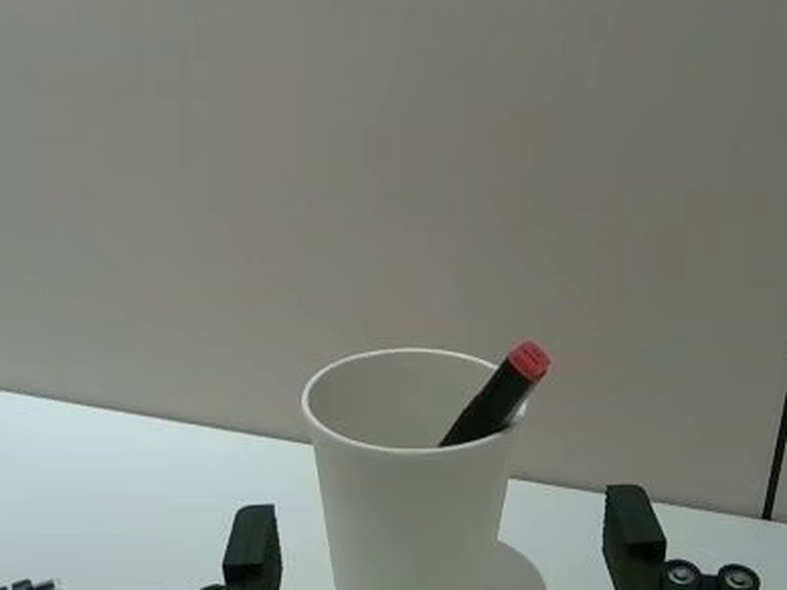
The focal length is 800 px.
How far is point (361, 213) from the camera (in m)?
0.419
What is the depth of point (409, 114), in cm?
39.1
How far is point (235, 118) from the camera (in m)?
0.421
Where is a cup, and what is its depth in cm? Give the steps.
Position in the image: (411, 510)
Edge pixels: (327, 522), (504, 490)
Span in pixels = √((504 − 327)² + (522 − 490)²) = 180 px
True span ≈ 6.6 cm
Depth = focal length × true span / span in pixels = 800 × 6.6 / 180 = 29.3 cm
